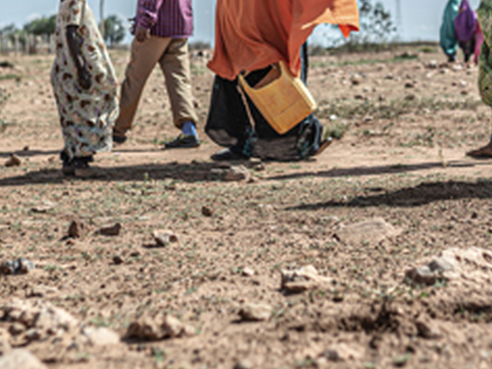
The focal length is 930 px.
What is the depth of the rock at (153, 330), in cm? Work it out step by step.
Edges: (124, 337), (190, 330)
True span ~ 20.8 cm
Apparent span = sqrt((190 - 124)**2 + (337 - 330)**2) = 66 px
Distance = focal length * true span / apparent span = 930 * 20.8 / 66 = 293.1 cm
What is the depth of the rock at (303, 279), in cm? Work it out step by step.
Edges: (281, 289), (332, 279)
True span ~ 19.2 cm
Apparent span = sqrt((332 - 281)**2 + (289 - 279)**2) = 52 px
Distance = focal length * true span / apparent span = 930 * 19.2 / 52 = 343.4 cm
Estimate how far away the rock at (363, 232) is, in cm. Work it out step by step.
Edges: (337, 239), (398, 227)
True span ~ 28.8 cm
Apparent span = sqrt((398 - 337)**2 + (239 - 227)**2) = 62 px
Distance = focal length * true span / apparent span = 930 * 28.8 / 62 = 432.0 cm
